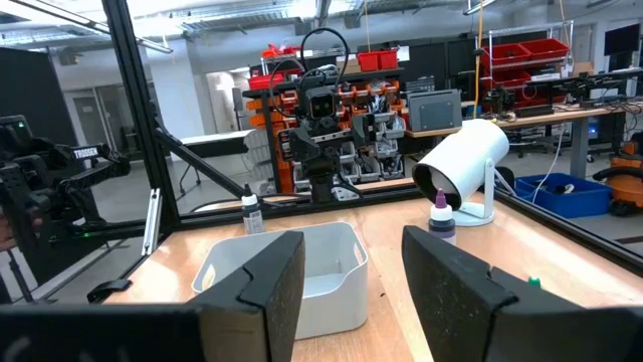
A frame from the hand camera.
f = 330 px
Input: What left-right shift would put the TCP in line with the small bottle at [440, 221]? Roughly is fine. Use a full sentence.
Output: With respect to the gripper tips, the lateral displacement of the small bottle at [440, 221] is 14 centimeters right.
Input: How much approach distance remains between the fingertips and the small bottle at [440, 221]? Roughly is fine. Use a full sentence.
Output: The forward distance from the fingertips along the approach axis to the small bottle at [440, 221] is 28 centimeters.
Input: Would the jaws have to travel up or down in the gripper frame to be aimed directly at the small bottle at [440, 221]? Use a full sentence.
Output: In the end effector's frame, pointing straight at the small bottle at [440, 221] requires the gripper to move down.
